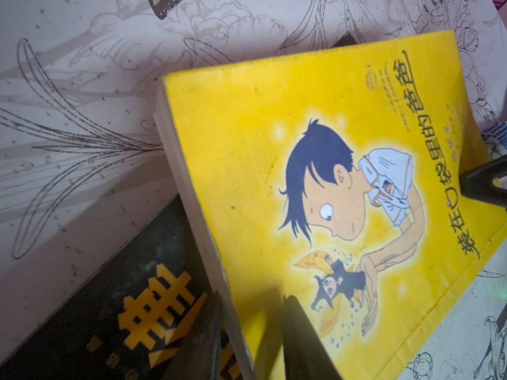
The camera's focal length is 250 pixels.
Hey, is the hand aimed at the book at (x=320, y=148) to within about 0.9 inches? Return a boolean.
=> False
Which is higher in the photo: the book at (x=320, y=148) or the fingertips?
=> The book at (x=320, y=148)
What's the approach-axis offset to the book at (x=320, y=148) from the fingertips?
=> 3.9 centimetres
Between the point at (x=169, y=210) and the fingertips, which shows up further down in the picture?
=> The fingertips
